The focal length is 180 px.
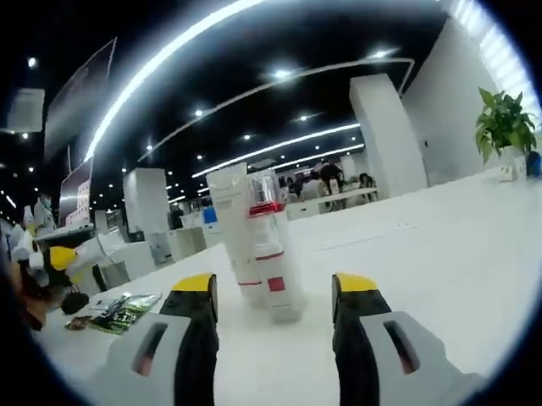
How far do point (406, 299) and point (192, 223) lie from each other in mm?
3250

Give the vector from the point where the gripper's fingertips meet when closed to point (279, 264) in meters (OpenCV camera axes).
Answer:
(-0.006, 0.006, 0.034)

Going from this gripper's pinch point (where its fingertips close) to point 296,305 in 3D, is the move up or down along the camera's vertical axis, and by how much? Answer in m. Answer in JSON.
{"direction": "down", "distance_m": 0.058}

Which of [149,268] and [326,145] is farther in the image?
[326,145]

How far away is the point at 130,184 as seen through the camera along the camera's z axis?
11.537 ft

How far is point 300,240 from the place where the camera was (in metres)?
0.538

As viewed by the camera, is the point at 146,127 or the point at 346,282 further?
the point at 146,127

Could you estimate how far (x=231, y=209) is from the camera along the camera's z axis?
21.4cm

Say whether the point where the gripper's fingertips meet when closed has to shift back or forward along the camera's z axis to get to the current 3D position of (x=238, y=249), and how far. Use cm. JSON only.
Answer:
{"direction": "forward", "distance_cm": 8.5}

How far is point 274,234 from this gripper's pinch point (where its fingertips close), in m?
0.053

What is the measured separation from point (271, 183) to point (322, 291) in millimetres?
163

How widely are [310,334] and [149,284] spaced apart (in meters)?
0.400

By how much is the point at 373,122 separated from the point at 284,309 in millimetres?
2628

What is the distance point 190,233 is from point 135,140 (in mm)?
2340

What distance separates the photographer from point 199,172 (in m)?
4.655

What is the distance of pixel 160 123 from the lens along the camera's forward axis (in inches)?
104.09

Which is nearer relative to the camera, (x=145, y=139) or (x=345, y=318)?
(x=345, y=318)

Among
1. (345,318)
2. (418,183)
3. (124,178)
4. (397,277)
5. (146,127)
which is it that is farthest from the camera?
(124,178)

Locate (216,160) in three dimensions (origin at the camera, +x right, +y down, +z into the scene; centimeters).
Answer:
(-156.7, -105.0, 459.3)

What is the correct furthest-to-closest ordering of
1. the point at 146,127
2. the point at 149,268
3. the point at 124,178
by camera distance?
the point at 124,178, the point at 146,127, the point at 149,268

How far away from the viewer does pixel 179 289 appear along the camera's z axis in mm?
79

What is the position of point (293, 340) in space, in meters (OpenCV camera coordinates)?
(0.019, 0.142, 0.138)

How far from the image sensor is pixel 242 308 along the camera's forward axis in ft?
0.718

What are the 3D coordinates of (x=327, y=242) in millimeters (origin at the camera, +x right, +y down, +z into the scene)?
(137, 113, 443)

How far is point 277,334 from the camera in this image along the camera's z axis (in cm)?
15.3

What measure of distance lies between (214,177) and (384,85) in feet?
9.747

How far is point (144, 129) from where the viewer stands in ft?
8.562
